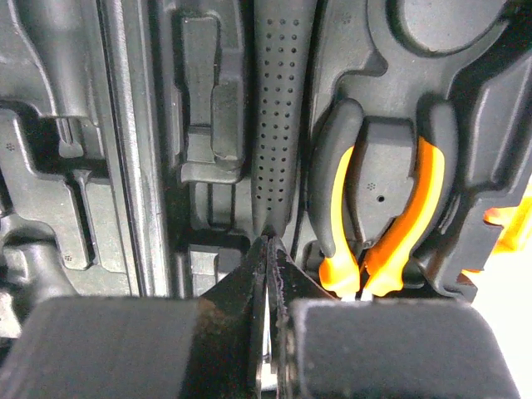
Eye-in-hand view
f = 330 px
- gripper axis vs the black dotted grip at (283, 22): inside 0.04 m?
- no
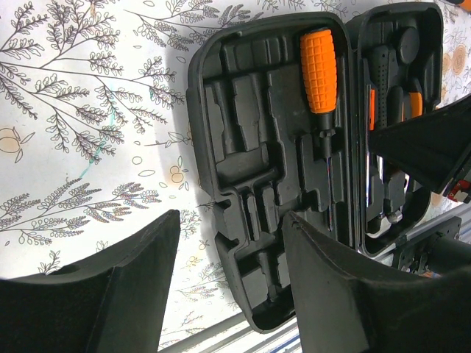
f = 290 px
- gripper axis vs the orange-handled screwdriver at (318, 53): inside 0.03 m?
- no
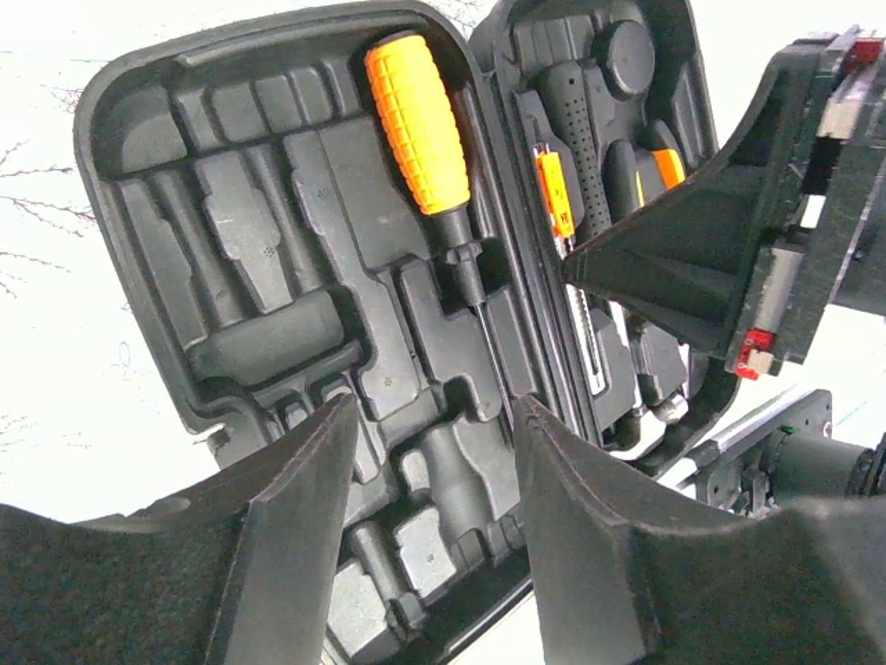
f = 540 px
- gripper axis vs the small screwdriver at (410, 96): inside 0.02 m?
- no
